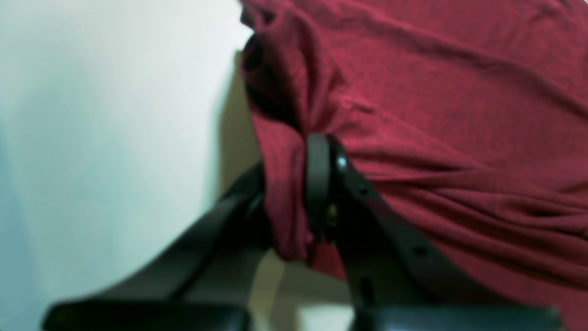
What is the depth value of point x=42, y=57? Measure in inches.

5.6 in

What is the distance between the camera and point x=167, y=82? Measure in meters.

0.150 m

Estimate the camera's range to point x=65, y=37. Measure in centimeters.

14.6 cm

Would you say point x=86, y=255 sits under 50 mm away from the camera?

Nope

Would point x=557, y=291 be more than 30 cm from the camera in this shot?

Nope

